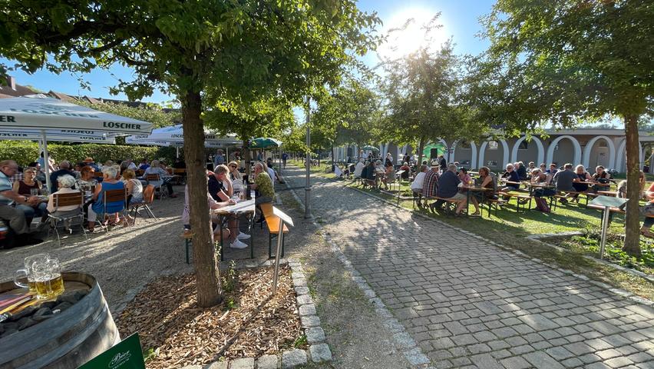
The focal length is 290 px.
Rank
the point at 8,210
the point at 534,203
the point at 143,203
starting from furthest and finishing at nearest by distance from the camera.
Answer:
the point at 534,203
the point at 143,203
the point at 8,210

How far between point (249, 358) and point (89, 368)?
1.64 metres

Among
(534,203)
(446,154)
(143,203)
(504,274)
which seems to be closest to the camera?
(504,274)

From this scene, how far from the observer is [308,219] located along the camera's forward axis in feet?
26.4

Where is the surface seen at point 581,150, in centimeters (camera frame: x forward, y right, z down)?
(2730, 2375, -319)

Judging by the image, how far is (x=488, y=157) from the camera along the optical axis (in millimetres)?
31703

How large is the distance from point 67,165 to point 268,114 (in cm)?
562

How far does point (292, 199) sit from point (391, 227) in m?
4.96

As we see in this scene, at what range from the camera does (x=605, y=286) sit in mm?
4090

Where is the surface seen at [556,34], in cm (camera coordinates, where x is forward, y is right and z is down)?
(511, 402, -261)

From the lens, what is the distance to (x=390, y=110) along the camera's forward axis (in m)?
12.9

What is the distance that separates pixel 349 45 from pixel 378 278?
3.25 metres

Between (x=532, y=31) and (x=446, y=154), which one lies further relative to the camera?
(x=446, y=154)

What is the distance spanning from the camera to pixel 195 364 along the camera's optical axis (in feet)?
8.25

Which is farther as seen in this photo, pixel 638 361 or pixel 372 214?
pixel 372 214

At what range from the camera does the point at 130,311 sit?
334 cm

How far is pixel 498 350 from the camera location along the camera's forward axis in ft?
9.12

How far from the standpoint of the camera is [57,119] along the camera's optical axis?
17.5 ft

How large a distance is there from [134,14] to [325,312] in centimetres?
335

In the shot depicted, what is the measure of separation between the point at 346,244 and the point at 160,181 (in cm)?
764

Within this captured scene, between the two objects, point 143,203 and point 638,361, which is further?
point 143,203

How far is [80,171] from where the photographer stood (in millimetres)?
8992

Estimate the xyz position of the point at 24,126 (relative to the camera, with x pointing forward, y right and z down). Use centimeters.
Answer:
(513, -530, -102)
